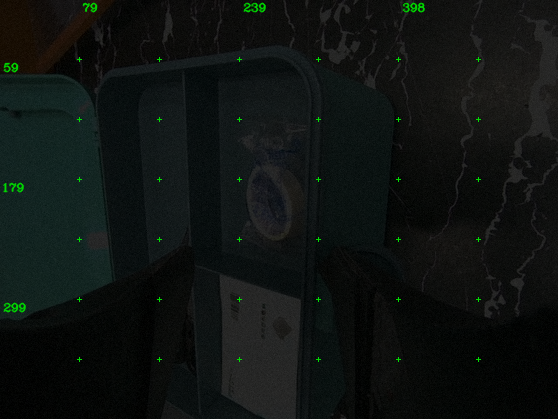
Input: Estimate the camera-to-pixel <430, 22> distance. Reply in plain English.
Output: 21.5cm.
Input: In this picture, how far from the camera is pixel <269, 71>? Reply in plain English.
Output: Looks like 17.0cm.
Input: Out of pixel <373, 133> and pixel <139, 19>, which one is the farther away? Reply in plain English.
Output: I think pixel <139, 19>.
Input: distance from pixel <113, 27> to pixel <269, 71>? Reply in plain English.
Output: My estimate is 31.4cm.
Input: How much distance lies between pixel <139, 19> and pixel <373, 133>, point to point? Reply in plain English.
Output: Estimated: 30.6cm.
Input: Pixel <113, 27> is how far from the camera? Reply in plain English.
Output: 38.4cm.
